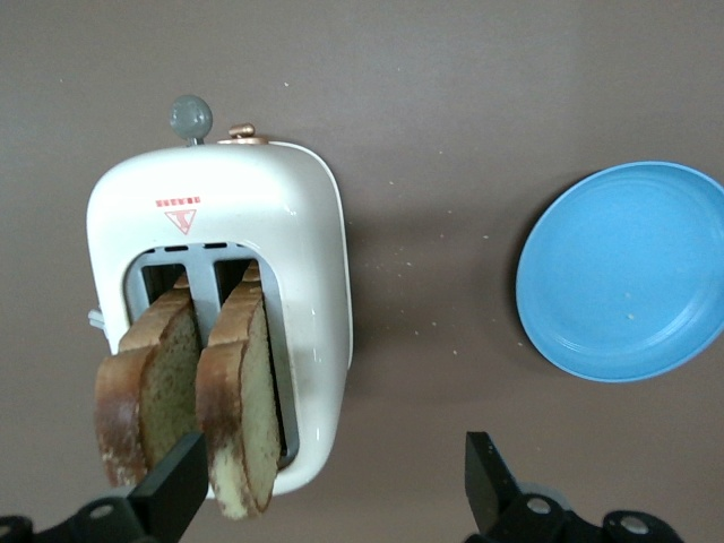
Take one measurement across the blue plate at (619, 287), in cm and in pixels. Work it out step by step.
Real span: about 19.9 cm
Edges: (619, 165), (619, 381)
Span in pixels = 381 - 165 = 216 px
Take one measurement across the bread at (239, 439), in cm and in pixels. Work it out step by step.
Real span: about 10.3 cm
Edges: (224, 306), (249, 516)
Span in pixels = sqrt((249 - 224)^2 + (516 - 306)^2) = 211 px
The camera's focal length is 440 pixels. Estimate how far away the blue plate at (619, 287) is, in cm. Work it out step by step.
Distance from the camera = focal length * real span / span in pixels = 440 * 19.9 / 216 = 40.5 cm
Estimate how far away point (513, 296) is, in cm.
40.9
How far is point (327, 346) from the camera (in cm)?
27.0
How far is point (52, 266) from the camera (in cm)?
41.1
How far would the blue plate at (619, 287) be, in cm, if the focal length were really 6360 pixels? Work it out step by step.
Distance from the camera = focal length * real span / span in pixels = 6360 * 19.9 / 216 = 585.9 cm
